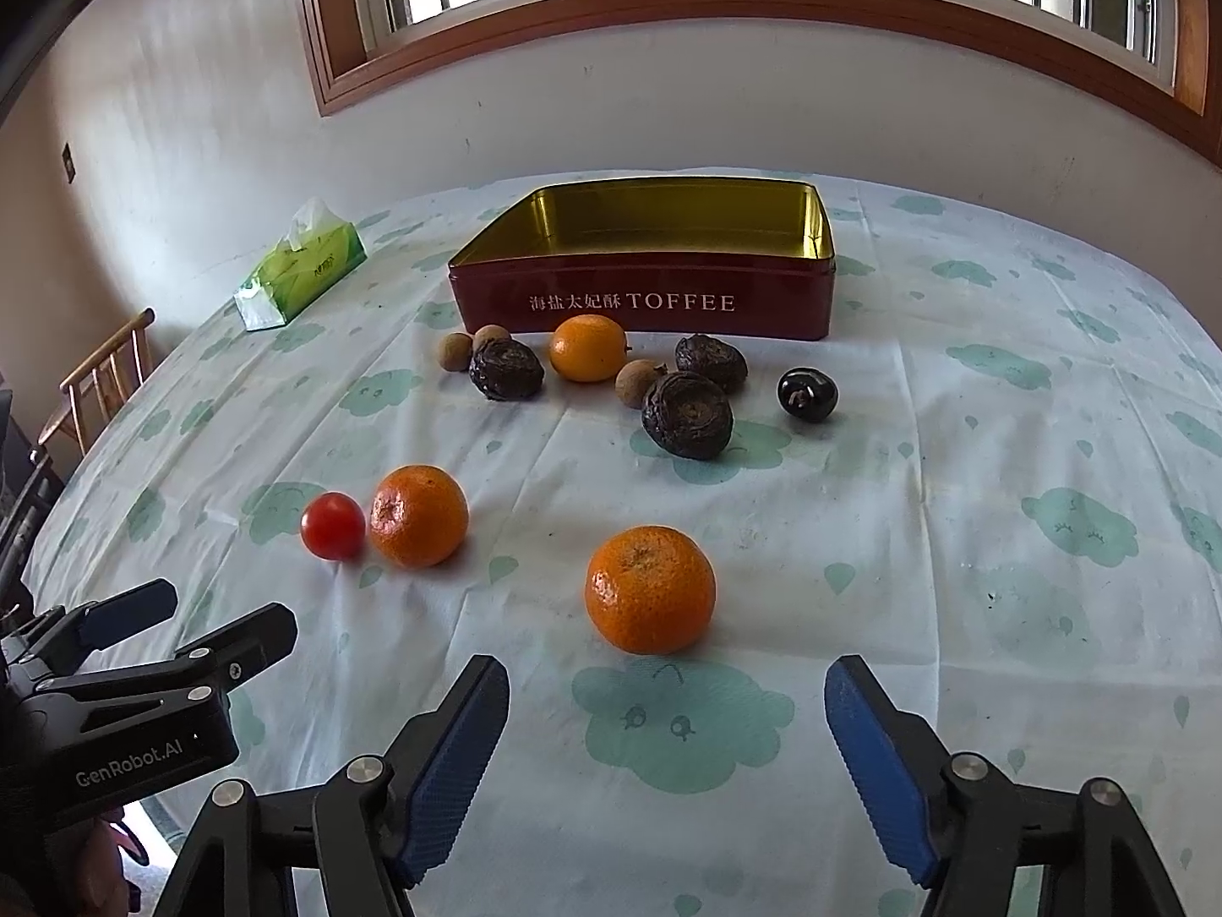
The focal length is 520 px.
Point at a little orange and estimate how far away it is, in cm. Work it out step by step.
Location: (589, 348)
Edges: (548, 349), (629, 349)
Span in the image = 629 - 548 = 81 px
True span ≈ 4.1 cm
Depth = focal length · true span / span in the image = 520 · 4.1 / 81 = 26.3 cm
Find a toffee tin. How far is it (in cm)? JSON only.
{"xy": [644, 269], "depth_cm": 25.6}
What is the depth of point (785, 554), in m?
0.191
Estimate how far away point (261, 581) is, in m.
0.198
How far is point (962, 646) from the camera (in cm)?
16.1
